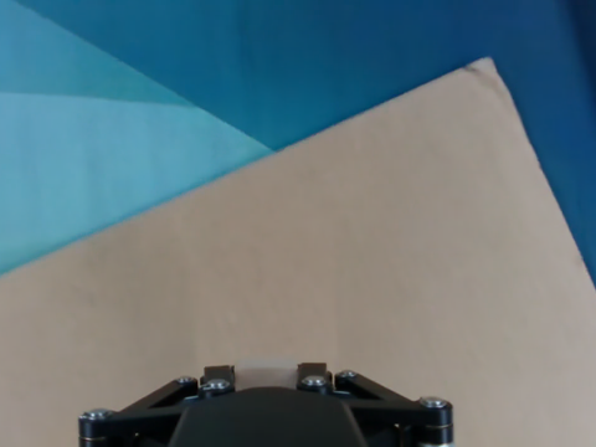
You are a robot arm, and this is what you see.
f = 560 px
Q: Compute the depth of pixel (111,358) in camera coordinates. Report lengths in cm. A rough figure will do.
A: Approximately 34 cm.
Q: How far is it from pixel (188,132) over to pixel (111,358)? Report lengths in cm. A rough figure will do.
A: Roughly 15 cm.
Q: Tell me the distance from the viewpoint to pixel (364,170). Report lengths in cm. A rough figure will do.
A: 36 cm or so.
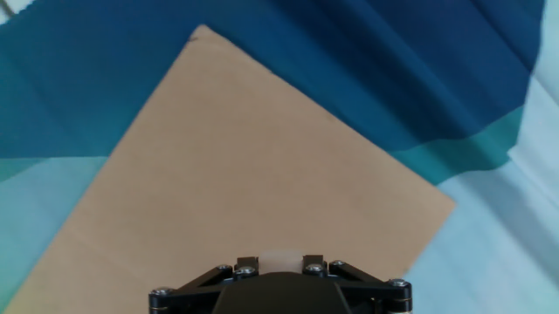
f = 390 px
Q: Compute the depth of pixel (253,195) in camera coordinates. Report lengths in cm. A rough figure will do.
A: Approximately 37 cm.
Q: How far is it from pixel (104,255) over to pixel (17,286)? Report lengths in cm. A rough figure will do.
A: Roughly 9 cm.
Q: Tell me the distance from the viewpoint to the cardboard located at (236,166). Report lengths in cm. A rough figure will do.
A: 37 cm or so.
